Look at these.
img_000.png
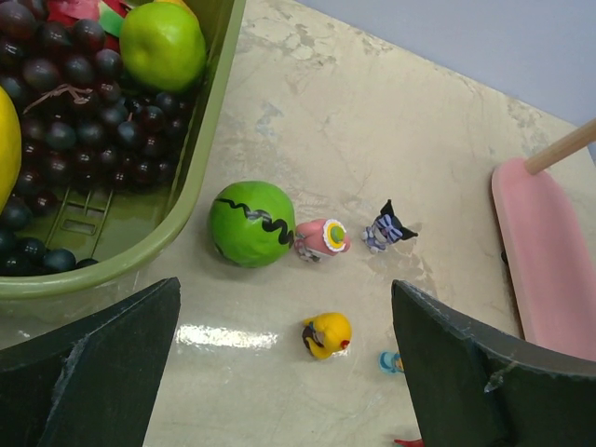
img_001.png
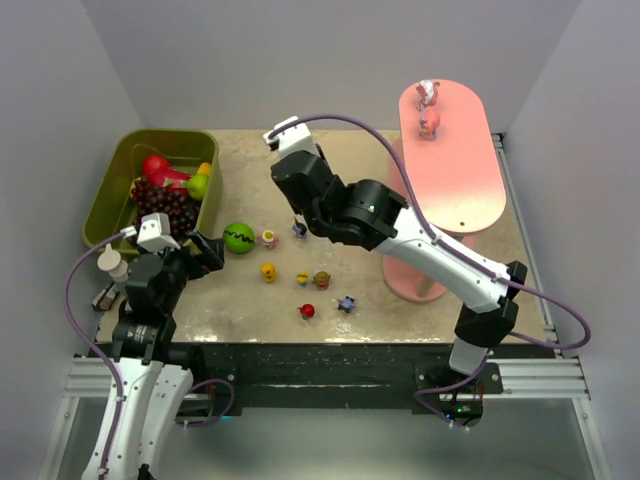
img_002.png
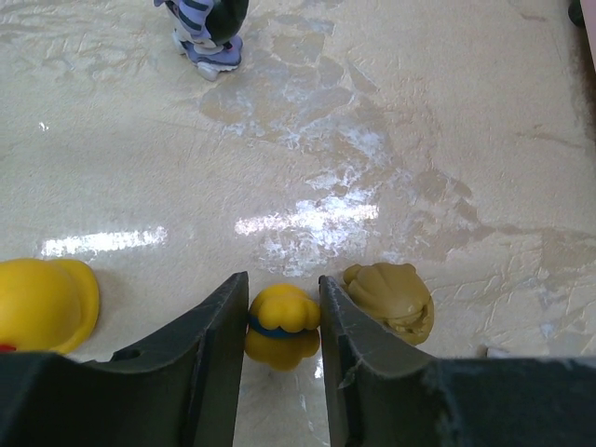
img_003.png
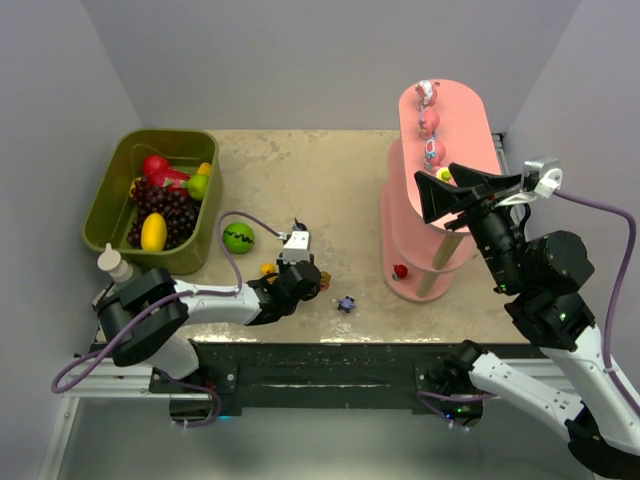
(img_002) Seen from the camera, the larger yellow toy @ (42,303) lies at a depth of 5 in.
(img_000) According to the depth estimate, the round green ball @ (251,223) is 12 in from the camera.
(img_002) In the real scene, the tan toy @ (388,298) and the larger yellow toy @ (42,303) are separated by 5 in, point to point.
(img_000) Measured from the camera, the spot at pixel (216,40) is 13 in away.
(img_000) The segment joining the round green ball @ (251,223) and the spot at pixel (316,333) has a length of 5 in.
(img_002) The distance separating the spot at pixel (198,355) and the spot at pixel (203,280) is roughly 4 in.
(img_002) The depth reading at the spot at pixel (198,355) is 3 in.
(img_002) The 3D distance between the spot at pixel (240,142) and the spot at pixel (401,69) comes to 4 in.
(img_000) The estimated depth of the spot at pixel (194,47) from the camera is 12 in.
